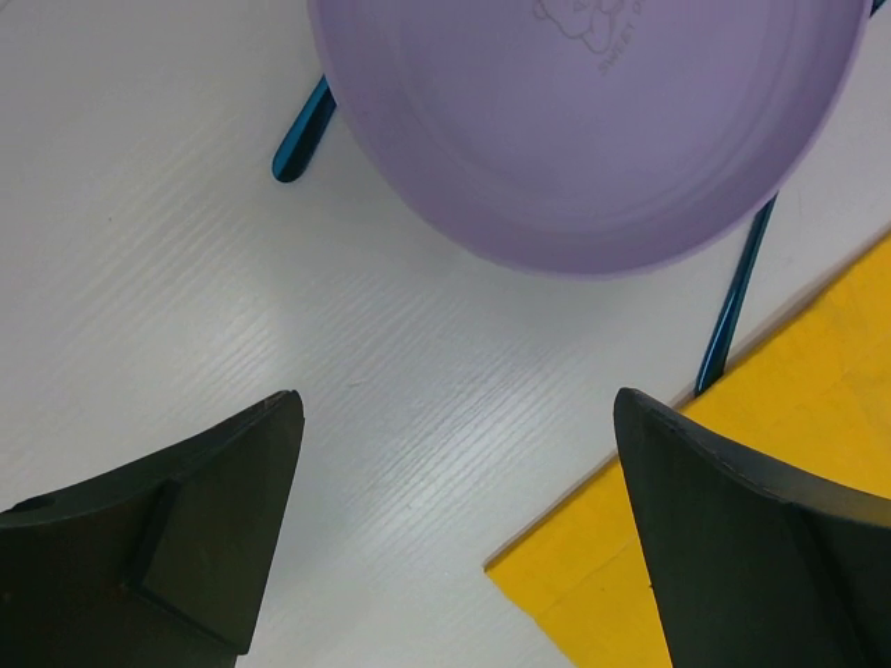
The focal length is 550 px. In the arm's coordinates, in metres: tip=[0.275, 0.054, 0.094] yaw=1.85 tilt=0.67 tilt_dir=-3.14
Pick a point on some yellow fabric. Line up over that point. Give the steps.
Yellow fabric: at (805, 402)
Going straight down, the gripper lands at: (418, 337)
Gap right in the image ≈ 0.190 m
Gap up in the image ≈ -0.042 m
Image right, in the arm's axes = (cos(yaw), sin(yaw)) = (cos(1.85), sin(1.85)) = (-0.276, 0.961)
Image up, in the arm's axes = (-sin(yaw), cos(yaw)) = (-0.961, -0.276)
Move = gap right * image right + gap up * image up = 0.190 * (-0.276, 0.961) + (-0.042) * (-0.961, -0.276) = (-0.012, 0.194) m
New position = tip + move = (0.275, 0.054) + (-0.012, 0.194) = (0.263, 0.248) m
Distance to move = sqrt((-0.012)^2 + 0.194^2) = 0.194 m
Lined up already (within 0.02 m)? 0.194 >= 0.02, so no
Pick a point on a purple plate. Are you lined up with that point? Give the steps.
Purple plate: at (571, 135)
Going straight down, the gripper lands at: (418, 337)
Gap right in the image ≈ 0.064 m
Gap up in the image ≈ 0.081 m
Image right, in the arm's axes = (cos(yaw), sin(yaw)) = (cos(1.85), sin(1.85)) = (-0.276, 0.961)
Image up, in the arm's axes = (-sin(yaw), cos(yaw)) = (-0.961, -0.276)
Move = gap right * image right + gap up * image up = 0.064 * (-0.276, 0.961) + 0.081 * (-0.961, -0.276) = (-0.096, 0.039) m
New position = tip + move = (0.275, 0.054) + (-0.096, 0.039) = (0.179, 0.093) m
Distance to move = sqrt((-0.096)^2 + 0.039^2) = 0.104 m
Lined up (within 0.02 m)? 0.104 >= 0.02, so no
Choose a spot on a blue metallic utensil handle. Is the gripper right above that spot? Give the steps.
Blue metallic utensil handle: at (293, 159)
Going straight down, the gripper lands at: (418, 337)
Gap right in the image ≈ -0.045 m
Gap up in the image ≈ 0.071 m
Image right, in the arm's axes = (cos(yaw), sin(yaw)) = (cos(1.85), sin(1.85)) = (-0.276, 0.961)
Image up, in the arm's axes = (-sin(yaw), cos(yaw)) = (-0.961, -0.276)
Move = gap right * image right + gap up * image up = -0.045 * (-0.276, 0.961) + 0.071 * (-0.961, -0.276) = (-0.056, -0.063) m
New position = tip + move = (0.275, 0.054) + (-0.056, -0.063) = (0.219, -0.009) m
Distance to move = sqrt((-0.056)^2 + (-0.063)^2) = 0.084 m
Lined up (within 0.02 m)? 0.084 >= 0.02, so no
